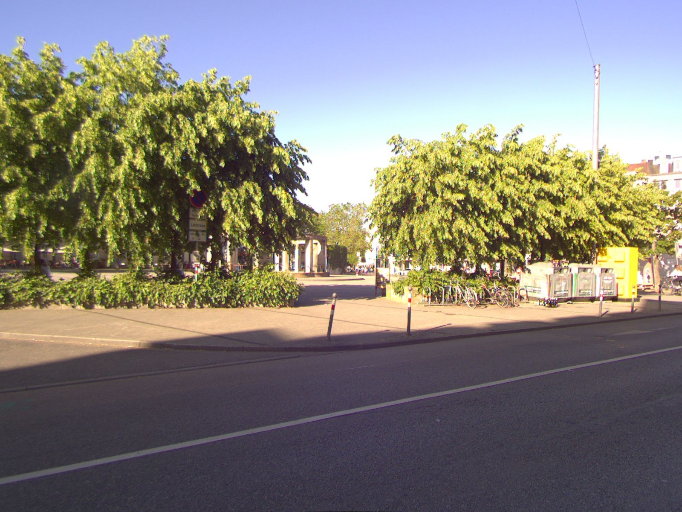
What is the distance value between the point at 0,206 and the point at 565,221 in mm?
20723

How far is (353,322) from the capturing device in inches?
434

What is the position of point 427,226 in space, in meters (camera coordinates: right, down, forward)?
(3.19, -1.03, 15.32)

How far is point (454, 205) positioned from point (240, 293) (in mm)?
8599

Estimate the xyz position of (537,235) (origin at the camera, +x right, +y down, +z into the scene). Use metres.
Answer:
(8.97, -0.88, 18.92)

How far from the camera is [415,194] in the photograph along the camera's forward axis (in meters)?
16.0

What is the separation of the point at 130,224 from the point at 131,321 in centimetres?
366

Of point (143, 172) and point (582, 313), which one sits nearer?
point (143, 172)

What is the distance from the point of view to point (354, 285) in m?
23.8

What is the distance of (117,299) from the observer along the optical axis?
1318cm

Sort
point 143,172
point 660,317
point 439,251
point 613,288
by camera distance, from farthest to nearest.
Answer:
1. point 613,288
2. point 439,251
3. point 660,317
4. point 143,172

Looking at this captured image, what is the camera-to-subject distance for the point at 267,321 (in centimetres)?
1053

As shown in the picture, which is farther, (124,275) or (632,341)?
(124,275)

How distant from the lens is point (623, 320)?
488 inches

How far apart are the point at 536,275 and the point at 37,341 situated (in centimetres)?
1636

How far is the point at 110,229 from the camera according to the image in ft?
39.1

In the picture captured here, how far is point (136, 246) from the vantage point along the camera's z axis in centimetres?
1297

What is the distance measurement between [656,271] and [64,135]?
43267mm

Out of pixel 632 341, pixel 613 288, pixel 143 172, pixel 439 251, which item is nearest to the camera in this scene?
pixel 632 341

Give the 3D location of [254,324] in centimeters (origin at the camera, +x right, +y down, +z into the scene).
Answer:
(-204, 156, 1000)

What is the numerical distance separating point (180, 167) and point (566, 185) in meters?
16.0

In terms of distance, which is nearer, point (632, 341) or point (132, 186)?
point (632, 341)

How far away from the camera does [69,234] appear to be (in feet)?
39.8
